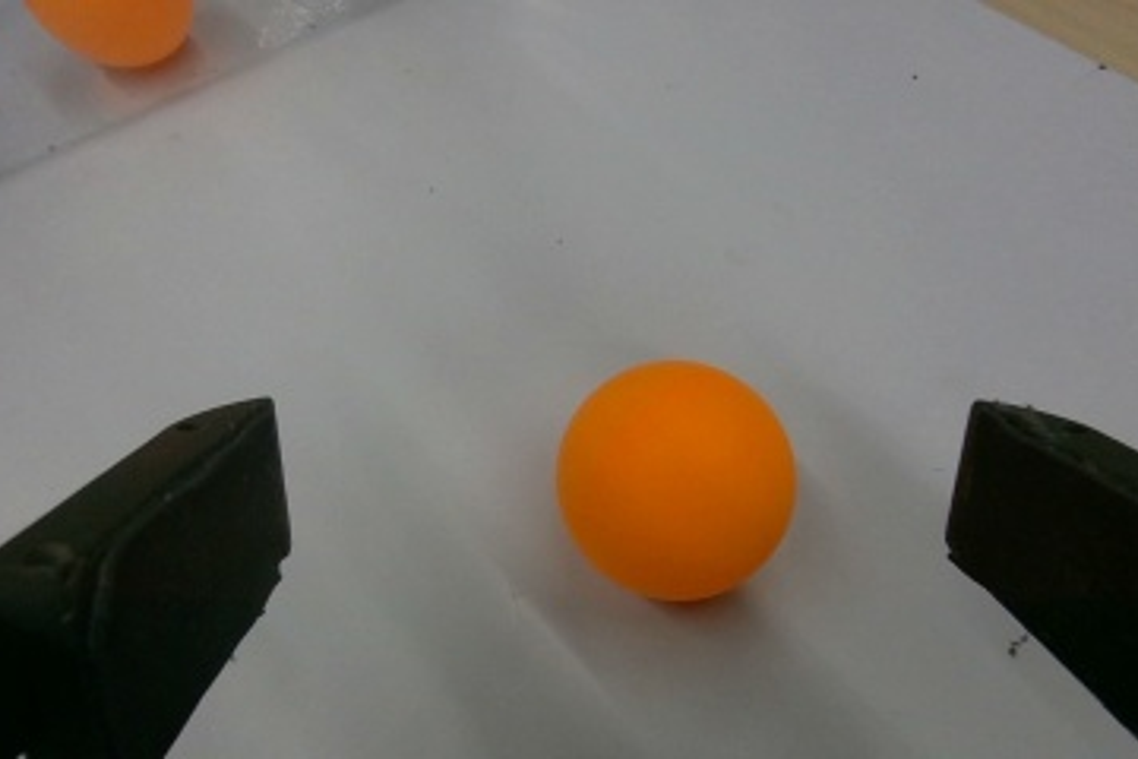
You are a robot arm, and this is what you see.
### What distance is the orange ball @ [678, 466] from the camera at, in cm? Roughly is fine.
Close to 10 cm.

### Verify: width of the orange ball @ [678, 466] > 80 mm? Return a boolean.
False

